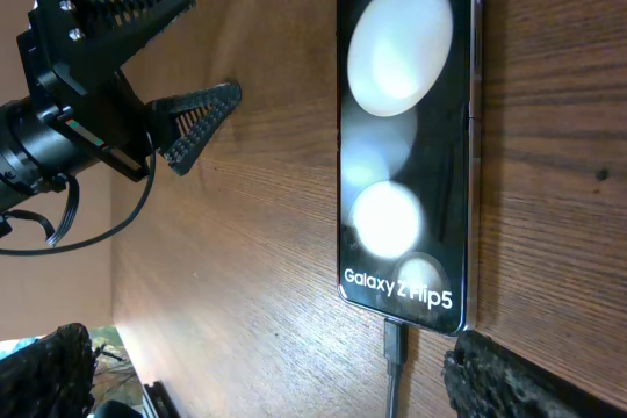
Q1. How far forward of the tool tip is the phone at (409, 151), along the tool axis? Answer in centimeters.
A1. Around 8.3cm to go.

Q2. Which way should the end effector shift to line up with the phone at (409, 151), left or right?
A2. That's right.

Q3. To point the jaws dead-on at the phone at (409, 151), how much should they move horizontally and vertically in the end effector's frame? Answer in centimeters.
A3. Shift 5.6cm right and 2.7cm up.

